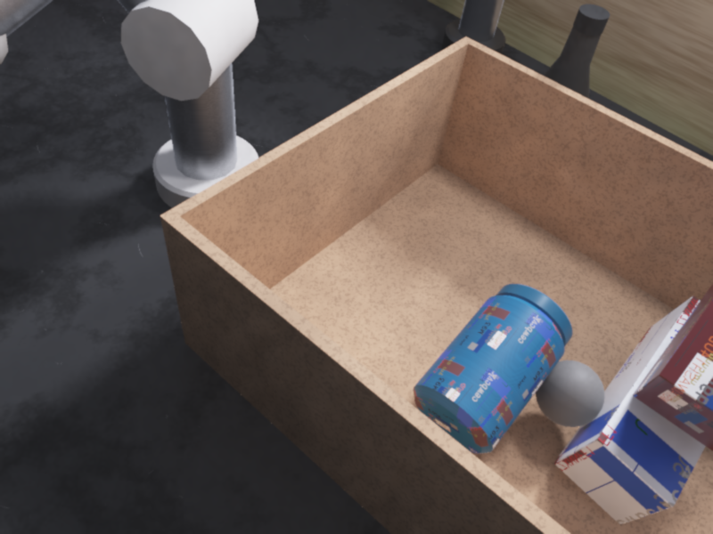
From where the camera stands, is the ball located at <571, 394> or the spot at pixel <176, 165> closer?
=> the ball located at <571, 394>
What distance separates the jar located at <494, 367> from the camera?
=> 48.6 centimeters
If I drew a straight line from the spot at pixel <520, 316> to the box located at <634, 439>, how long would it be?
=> 12.6 centimeters
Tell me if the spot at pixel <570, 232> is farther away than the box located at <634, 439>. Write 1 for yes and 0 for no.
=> 1
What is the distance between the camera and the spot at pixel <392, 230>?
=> 71.1 centimeters
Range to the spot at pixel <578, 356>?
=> 62.3 centimeters
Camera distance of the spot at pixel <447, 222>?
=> 72.8 centimeters
